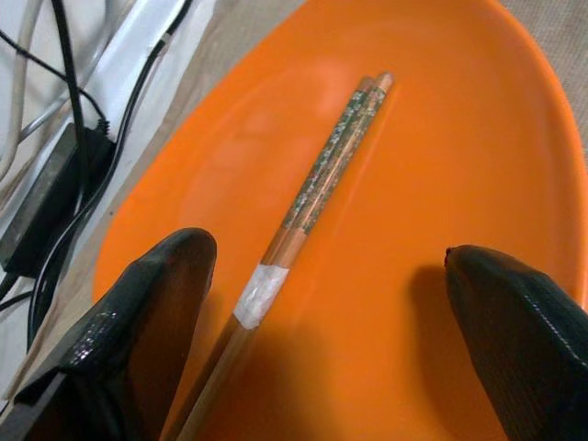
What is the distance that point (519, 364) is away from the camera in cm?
6.8

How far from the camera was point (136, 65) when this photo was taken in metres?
0.35

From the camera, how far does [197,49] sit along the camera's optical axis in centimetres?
28.1

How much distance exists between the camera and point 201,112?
0.23 metres

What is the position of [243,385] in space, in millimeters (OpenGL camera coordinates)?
(-19, -57, -131)

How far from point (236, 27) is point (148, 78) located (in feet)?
0.41

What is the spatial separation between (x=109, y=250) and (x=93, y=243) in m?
0.06

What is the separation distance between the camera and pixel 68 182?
30.3 cm

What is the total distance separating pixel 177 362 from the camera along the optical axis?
0.263 feet

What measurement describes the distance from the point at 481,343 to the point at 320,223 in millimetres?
75

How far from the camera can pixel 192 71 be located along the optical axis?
0.28 meters

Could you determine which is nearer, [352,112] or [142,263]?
[142,263]

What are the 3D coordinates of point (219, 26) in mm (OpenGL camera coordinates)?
(-58, 146, -273)

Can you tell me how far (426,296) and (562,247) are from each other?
3.5 centimetres

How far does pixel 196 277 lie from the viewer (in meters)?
0.09

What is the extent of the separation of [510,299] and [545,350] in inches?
0.45

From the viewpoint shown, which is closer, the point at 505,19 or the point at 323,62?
the point at 505,19

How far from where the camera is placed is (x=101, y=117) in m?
0.32

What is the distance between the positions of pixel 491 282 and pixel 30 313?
1.022 feet

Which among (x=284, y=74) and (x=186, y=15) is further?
(x=186, y=15)

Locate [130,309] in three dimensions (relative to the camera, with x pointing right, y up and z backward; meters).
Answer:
(-0.028, -0.015, -0.063)

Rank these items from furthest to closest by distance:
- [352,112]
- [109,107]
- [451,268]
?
[109,107] → [352,112] → [451,268]

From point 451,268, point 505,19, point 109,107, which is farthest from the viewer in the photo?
point 109,107
